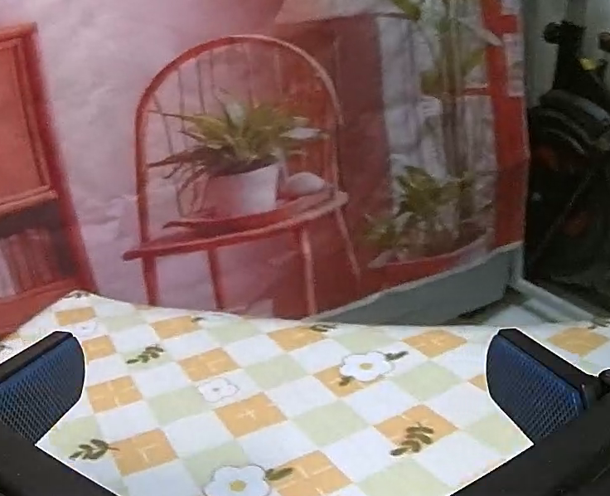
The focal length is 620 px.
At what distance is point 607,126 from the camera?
1273mm

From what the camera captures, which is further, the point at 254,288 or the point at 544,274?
the point at 544,274

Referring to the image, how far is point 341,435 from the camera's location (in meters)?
0.539

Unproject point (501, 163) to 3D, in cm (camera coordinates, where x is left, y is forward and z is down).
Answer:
(-46.6, 140.2, -19.2)

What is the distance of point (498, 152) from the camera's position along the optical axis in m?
1.385

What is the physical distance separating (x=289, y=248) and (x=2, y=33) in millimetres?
674

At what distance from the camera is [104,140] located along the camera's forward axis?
1.003 m

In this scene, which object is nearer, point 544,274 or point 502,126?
point 502,126

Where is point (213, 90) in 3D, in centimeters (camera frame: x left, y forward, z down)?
(16.2, 106.3, -27.7)

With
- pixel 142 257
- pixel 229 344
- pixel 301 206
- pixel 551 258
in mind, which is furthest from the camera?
pixel 551 258

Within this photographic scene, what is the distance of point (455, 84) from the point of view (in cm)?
128.8

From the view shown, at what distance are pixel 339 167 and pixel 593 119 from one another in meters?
0.619

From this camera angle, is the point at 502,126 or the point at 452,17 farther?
the point at 502,126

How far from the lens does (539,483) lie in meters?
0.065

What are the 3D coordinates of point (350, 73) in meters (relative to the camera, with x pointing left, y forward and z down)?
(-0.091, 1.172, -0.338)

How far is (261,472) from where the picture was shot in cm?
50.4

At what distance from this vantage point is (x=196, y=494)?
0.485 meters

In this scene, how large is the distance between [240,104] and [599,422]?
3.502 feet

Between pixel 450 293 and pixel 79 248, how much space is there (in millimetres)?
864

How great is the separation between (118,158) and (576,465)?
103.9 centimetres

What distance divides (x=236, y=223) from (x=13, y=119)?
455mm

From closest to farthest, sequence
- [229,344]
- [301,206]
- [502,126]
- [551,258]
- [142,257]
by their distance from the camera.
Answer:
1. [229,344]
2. [142,257]
3. [301,206]
4. [502,126]
5. [551,258]

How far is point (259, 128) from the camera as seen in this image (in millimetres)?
1124
